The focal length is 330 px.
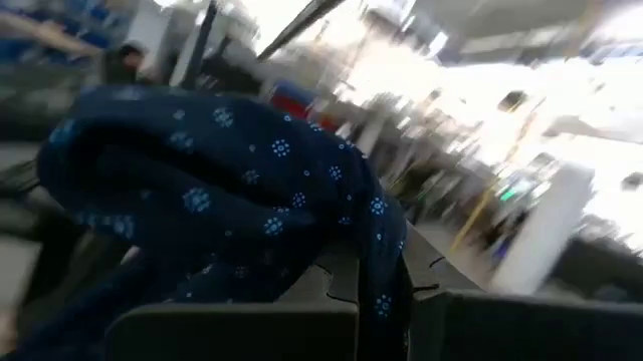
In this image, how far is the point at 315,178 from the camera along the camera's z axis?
9.5 centimetres

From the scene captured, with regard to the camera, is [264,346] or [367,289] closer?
[264,346]

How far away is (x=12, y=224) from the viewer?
0.777 metres

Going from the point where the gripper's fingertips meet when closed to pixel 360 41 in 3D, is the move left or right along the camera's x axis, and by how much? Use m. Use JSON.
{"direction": "right", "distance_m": 0.511}

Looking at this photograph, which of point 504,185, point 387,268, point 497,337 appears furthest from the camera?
point 504,185

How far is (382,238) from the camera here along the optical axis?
8.4cm

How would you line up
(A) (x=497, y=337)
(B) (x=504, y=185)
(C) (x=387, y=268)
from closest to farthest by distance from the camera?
(A) (x=497, y=337) < (C) (x=387, y=268) < (B) (x=504, y=185)

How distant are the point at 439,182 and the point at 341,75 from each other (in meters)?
2.053

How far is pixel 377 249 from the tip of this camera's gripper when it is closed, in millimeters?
28

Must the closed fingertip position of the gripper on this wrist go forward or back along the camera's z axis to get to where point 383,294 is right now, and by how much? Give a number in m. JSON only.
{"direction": "back", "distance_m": 0.036}

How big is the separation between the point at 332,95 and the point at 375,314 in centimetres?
471.7

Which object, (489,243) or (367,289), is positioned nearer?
(367,289)

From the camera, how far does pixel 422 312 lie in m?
0.053

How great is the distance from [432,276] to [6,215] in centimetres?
106.1

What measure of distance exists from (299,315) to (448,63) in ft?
16.418

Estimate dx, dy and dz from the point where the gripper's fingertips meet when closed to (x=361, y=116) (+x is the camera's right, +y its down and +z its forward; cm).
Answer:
(53.4, -95.2, 451.3)

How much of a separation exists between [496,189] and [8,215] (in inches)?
184.69

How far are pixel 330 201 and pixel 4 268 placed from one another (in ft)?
3.084

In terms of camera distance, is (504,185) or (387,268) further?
(504,185)

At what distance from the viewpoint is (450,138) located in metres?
4.490

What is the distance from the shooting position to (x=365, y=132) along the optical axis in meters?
4.652

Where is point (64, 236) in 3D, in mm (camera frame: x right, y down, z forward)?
(-662, 139, 819)

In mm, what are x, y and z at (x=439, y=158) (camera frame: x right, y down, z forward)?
(1637, -327, 4539)

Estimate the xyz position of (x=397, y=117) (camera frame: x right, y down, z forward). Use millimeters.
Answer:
(1058, -918, 4606)

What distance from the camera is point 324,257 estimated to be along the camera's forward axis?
0.253ft

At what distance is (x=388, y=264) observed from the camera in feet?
0.246

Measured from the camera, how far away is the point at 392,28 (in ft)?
14.611
